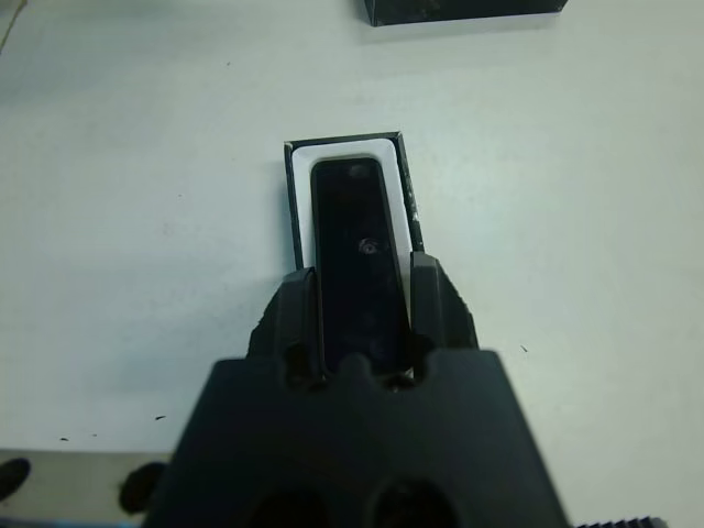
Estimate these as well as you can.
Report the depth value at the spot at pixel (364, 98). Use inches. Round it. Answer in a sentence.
I'd say 6 inches.

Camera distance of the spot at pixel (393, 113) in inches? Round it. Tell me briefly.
6 inches or so.

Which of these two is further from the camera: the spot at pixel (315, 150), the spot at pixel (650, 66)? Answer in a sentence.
It's the spot at pixel (650, 66).

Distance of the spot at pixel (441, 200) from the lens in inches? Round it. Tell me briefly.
About 6 inches.

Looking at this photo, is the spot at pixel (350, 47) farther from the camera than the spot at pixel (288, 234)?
yep

